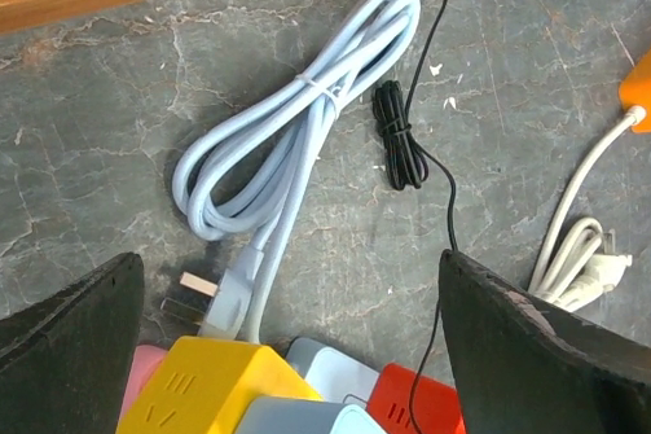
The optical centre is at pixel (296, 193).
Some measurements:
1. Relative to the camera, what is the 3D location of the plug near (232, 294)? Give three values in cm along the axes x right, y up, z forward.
(-2.9, -4.5, 25.0)
